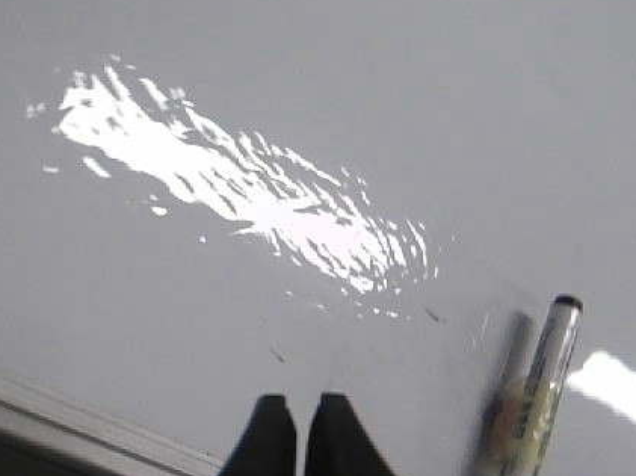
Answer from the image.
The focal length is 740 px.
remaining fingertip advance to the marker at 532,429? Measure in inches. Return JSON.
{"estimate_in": 7.6}
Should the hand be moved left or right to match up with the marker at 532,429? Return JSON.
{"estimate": "right"}
